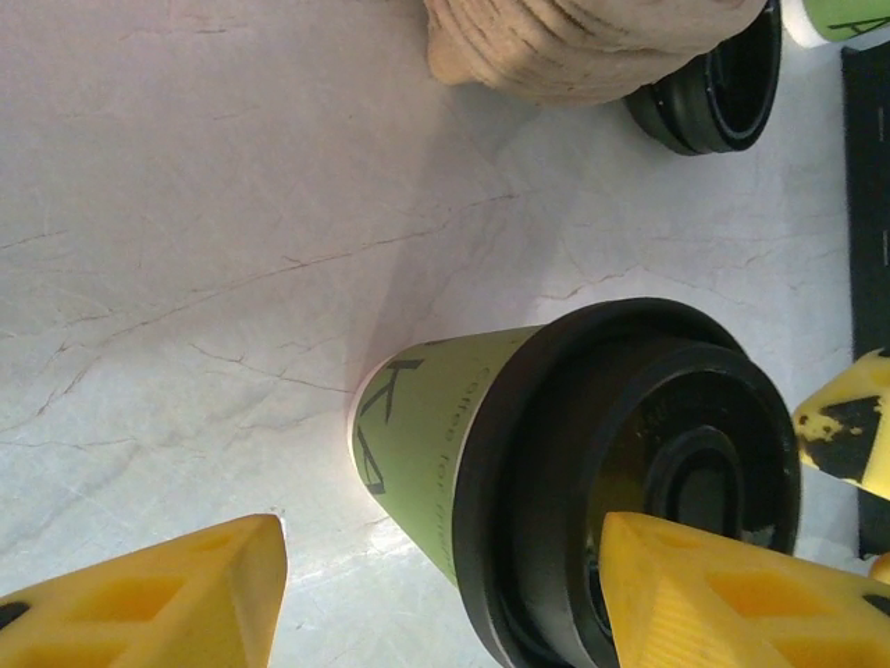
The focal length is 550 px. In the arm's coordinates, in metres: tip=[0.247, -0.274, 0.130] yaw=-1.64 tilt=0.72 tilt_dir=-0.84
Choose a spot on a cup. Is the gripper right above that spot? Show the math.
Cup: at (431, 446)
Where the gripper would land: (272, 449)
Gap right in the picture ≈ 0.013 m
Gap up in the picture ≈ 0.011 m
Picture right, in the arm's axes = (cos(yaw), sin(yaw)) = (cos(-1.64), sin(-1.64)) = (-0.069, -0.998)
Picture up, in the arm's axes = (-sin(yaw), cos(yaw)) = (0.998, -0.069)
Move = gap right · picture right + gap up · picture up = 0.013 · (-0.069, -0.998) + 0.011 · (0.998, -0.069) = (0.010, -0.014) m
Target = tip + move = (0.247, -0.274) + (0.010, -0.014) = (0.257, -0.288) m
Distance to move = √(0.010² + (-0.014)²) = 0.017 m
Lined up (within 0.02 m)? 0.017 < 0.02, so yes
